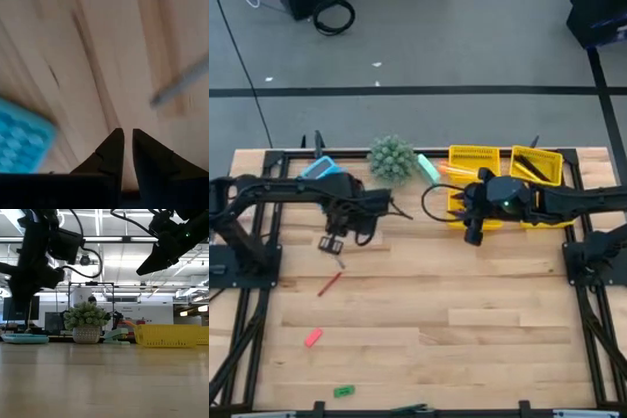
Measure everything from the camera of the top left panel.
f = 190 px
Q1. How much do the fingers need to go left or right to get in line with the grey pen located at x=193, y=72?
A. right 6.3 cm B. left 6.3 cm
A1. A

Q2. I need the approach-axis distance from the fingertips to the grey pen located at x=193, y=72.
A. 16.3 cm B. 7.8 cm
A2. B

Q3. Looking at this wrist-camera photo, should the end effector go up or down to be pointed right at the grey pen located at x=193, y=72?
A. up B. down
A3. A

